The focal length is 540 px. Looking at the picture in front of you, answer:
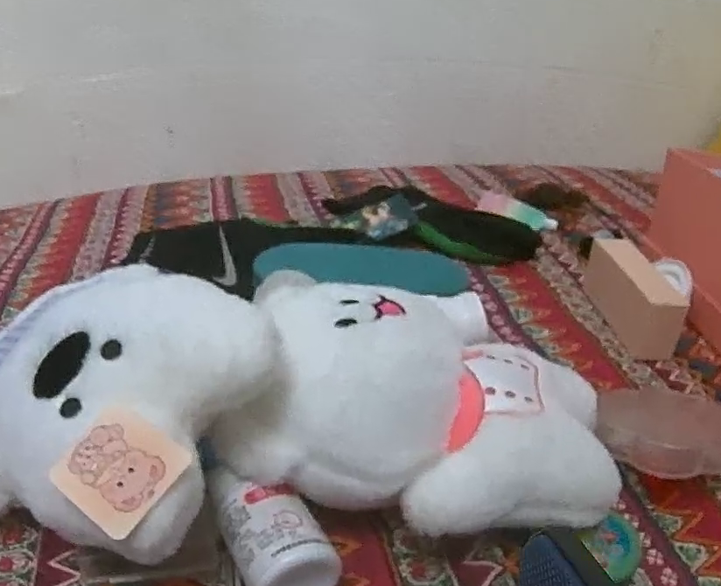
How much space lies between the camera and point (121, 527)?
0.185 meters

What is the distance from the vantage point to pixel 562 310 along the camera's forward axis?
466 mm

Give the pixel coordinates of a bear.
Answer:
(393, 397)

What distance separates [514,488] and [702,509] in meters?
0.170

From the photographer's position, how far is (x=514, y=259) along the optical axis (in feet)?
1.741

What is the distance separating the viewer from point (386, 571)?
25.4cm

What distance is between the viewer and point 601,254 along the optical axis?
1.557 ft

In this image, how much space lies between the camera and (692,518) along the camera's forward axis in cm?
28.7

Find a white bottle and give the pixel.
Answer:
(279, 541)

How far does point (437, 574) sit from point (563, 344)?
23.0 centimetres

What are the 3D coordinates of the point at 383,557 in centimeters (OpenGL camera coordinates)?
(1.6, -13.4, -26.2)

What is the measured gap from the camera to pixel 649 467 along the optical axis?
0.300 m

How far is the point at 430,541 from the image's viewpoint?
27.2 cm

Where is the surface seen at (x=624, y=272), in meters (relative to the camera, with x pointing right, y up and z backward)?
(0.228, 0.021, -0.440)

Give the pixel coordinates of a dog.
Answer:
(113, 397)
